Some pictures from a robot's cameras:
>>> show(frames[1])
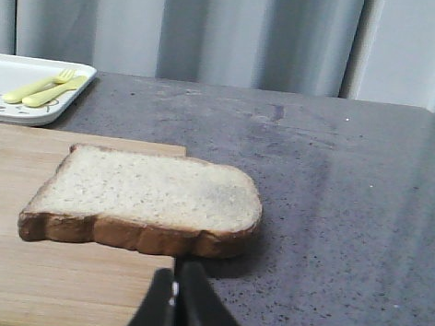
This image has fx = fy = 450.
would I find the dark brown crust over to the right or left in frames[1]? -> left
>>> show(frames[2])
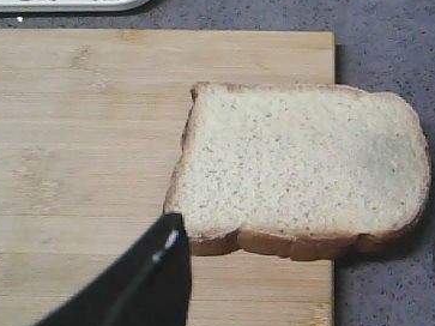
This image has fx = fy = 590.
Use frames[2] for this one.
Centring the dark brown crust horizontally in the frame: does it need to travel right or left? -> left
